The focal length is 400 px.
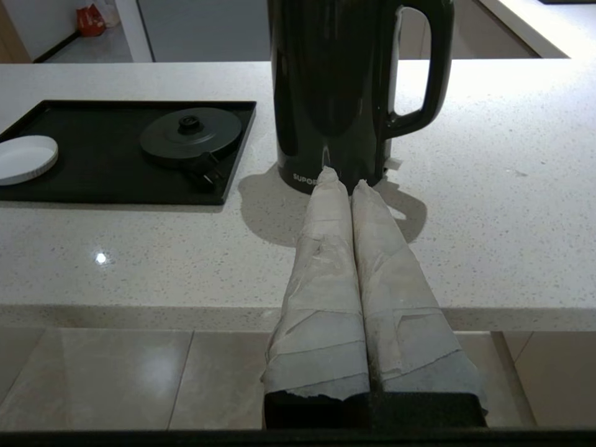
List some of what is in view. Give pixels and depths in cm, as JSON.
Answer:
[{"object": "kettle", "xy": [344, 94], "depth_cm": 38.5}, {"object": "tray", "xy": [95, 161], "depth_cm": 54.1}]

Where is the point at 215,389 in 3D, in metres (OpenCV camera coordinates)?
(-0.241, 0.486, 1.163)

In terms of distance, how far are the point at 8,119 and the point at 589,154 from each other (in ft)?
2.84

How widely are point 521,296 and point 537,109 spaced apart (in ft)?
1.28

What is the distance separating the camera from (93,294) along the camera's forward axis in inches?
14.85

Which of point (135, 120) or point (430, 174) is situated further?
point (135, 120)

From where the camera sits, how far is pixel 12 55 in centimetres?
255.8

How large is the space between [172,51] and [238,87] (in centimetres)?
136.3

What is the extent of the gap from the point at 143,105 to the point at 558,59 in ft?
2.54

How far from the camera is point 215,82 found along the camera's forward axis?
2.356ft

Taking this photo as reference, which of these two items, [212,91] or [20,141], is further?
[212,91]

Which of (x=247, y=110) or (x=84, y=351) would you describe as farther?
(x=84, y=351)

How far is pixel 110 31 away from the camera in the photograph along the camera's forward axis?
11.727 feet

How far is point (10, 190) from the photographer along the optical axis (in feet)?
1.62

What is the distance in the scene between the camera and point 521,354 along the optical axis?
1.04m

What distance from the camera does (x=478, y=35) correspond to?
130.2cm

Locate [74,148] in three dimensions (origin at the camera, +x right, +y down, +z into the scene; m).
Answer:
(-0.316, -0.106, 0.570)

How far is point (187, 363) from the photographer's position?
1.23 metres
